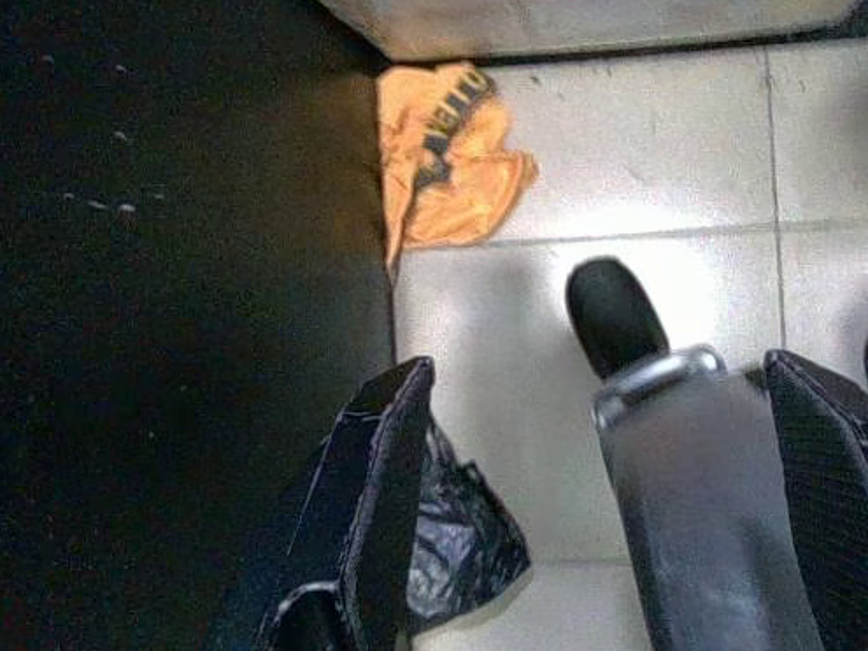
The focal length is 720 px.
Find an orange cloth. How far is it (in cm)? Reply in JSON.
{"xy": [455, 183], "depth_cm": 62.9}
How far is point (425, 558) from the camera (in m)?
0.618
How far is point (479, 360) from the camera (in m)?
0.646
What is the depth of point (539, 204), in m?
0.638
